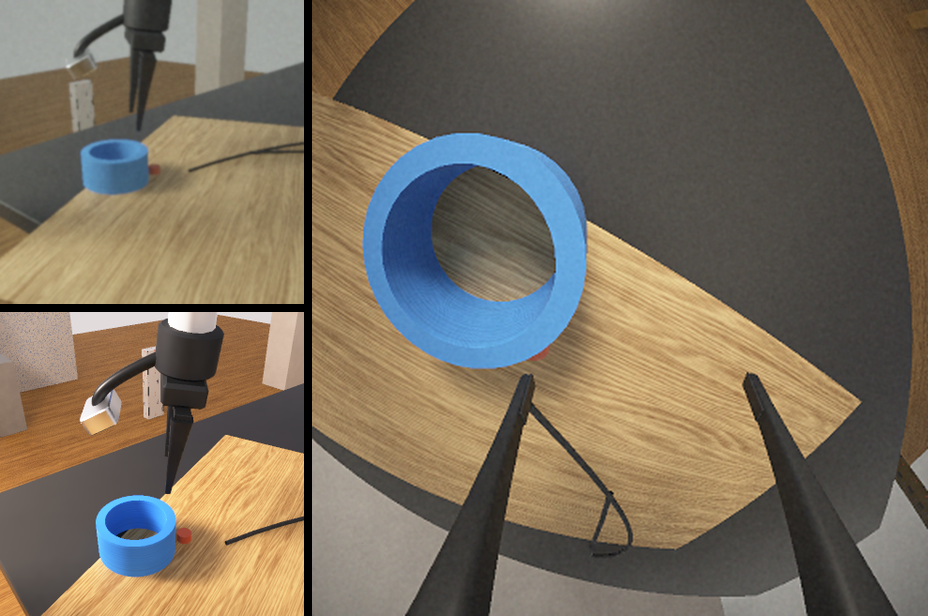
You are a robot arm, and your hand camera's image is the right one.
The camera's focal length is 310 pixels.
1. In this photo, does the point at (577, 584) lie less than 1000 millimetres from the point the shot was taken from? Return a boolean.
True
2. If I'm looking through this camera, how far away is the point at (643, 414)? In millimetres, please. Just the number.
214
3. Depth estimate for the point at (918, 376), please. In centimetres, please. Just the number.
145.5
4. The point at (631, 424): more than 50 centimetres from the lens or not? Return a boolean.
False
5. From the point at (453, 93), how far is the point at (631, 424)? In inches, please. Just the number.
9.4
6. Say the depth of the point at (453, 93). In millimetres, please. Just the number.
115
